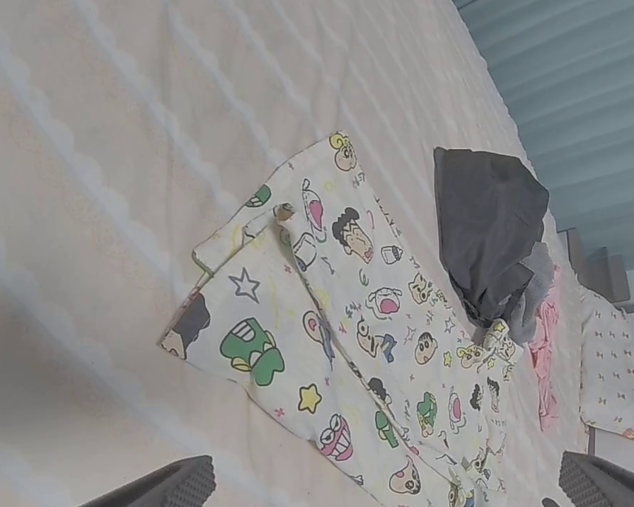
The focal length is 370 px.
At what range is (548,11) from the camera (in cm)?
110.4

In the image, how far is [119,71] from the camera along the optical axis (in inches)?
10.06

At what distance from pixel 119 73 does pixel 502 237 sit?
0.53 m

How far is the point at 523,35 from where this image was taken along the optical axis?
1.21m

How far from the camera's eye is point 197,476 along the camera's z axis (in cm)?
8.6

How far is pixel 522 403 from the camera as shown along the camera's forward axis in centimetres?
66.9

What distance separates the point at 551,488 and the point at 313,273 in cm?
92.4

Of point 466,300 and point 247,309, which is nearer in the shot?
point 247,309

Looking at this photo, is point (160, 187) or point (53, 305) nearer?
point (53, 305)

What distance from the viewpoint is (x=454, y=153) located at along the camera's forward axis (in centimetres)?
58.1

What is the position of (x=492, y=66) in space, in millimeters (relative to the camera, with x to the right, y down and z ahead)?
(713, -815, 1362)

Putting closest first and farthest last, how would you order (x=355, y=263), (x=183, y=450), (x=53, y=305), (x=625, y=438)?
(x=53, y=305), (x=183, y=450), (x=355, y=263), (x=625, y=438)

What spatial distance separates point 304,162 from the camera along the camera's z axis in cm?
36.9

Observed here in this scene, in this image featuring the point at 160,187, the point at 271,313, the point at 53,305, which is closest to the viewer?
the point at 53,305

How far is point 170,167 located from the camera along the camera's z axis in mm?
272

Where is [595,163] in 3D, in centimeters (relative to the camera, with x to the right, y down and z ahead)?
(129.8, -45.9, 141.6)

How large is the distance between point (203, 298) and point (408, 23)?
27.70 inches

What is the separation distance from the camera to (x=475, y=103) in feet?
2.90

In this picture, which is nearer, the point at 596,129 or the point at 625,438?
the point at 625,438

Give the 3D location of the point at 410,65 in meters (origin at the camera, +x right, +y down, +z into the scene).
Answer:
(0.162, -0.352, 0.629)

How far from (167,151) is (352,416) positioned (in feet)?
0.90

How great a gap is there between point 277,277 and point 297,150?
0.14m

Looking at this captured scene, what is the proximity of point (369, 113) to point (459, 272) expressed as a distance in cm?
27.0
